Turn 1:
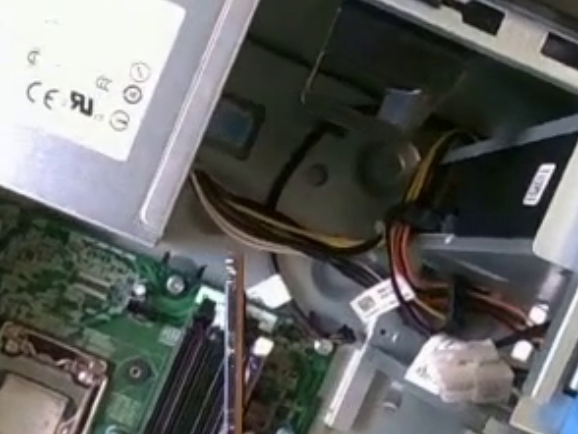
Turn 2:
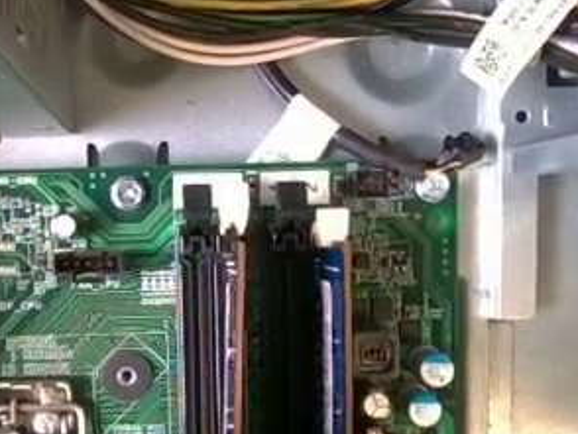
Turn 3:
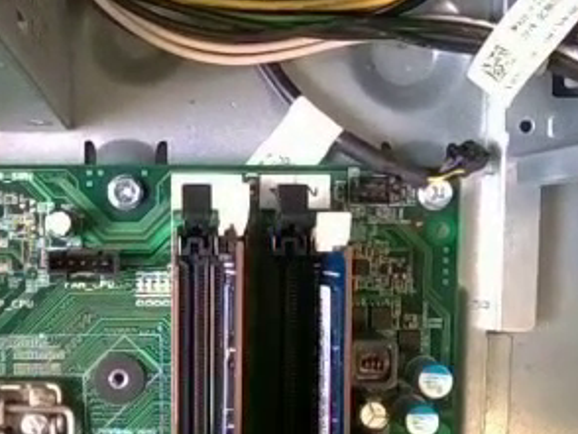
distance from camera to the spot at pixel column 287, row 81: 7 inches.
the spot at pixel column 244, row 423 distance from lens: 6 inches.
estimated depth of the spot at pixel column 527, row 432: 8 inches.
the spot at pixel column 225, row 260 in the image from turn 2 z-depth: 7 inches.
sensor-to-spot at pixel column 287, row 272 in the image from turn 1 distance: 14 inches.
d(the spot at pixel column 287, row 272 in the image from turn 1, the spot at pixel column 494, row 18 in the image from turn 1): 7 inches.
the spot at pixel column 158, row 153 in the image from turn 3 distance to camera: 7 inches.
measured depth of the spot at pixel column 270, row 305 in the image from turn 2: 7 inches.
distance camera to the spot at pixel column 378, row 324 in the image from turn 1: 14 inches.
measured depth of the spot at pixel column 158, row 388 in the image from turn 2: 7 inches.
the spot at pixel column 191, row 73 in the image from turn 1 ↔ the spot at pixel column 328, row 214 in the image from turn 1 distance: 7 inches.
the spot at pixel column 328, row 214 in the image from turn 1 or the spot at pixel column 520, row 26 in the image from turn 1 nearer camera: The spot at pixel column 520, row 26 in the image from turn 1.
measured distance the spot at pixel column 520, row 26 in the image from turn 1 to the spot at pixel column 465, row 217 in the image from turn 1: 3 inches.
